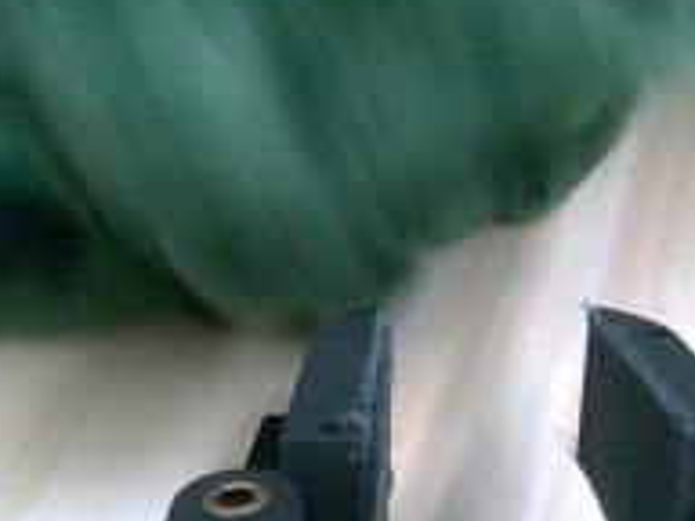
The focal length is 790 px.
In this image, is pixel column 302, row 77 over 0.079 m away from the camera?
yes
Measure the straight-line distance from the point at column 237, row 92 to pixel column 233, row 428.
about 0.06 m
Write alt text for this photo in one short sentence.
A dark two-fingered gripper points toward a blurred green, fabric-like object on a pale wooden surface.
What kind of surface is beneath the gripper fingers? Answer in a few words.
A pale, wood-like surface
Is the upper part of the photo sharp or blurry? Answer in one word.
Blurry
